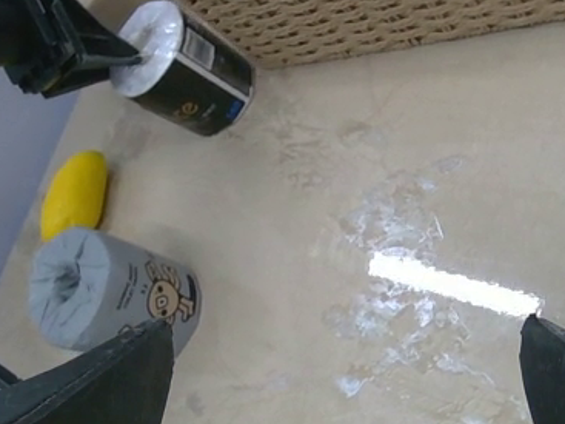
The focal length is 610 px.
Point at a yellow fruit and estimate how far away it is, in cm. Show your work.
Pixel: (76, 196)
Edges: (47, 193), (103, 201)
Size in pixels = sqrt((103 - 47)^2 + (201 - 193)^2) = 57 px
Actual size: about 6.0 cm
Depth = focal length * actual size / size in pixels = 610 * 6.0 / 57 = 64.2 cm
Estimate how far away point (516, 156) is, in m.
0.451
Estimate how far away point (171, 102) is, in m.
0.579
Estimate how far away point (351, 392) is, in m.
0.464
